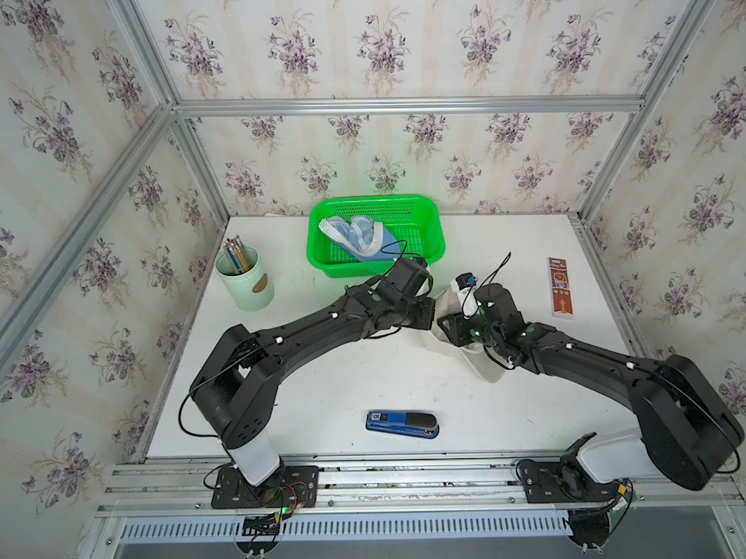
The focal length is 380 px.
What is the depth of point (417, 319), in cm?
75.2
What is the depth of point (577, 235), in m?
1.197
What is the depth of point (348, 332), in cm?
56.6
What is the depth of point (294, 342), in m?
0.495
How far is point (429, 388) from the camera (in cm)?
87.3
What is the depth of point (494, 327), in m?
0.682
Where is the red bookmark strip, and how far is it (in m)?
(561, 296), 1.022 m
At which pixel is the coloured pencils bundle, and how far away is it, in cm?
(238, 257), 92.3 cm
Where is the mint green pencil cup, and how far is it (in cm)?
(251, 290), 93.8 cm
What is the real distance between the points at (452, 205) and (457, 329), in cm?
54.8
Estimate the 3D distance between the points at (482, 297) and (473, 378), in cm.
28.5
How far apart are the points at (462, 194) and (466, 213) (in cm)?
7.6
